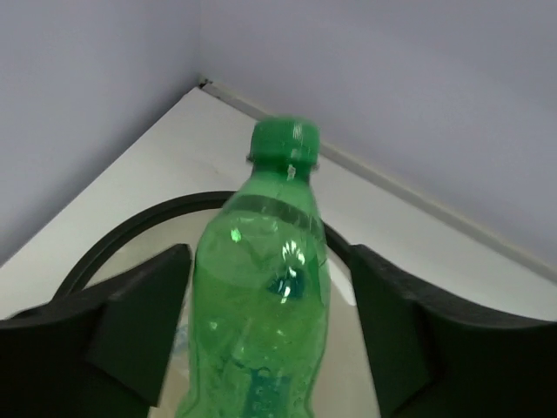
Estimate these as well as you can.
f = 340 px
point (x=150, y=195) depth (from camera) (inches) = 19
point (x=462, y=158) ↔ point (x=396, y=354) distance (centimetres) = 50
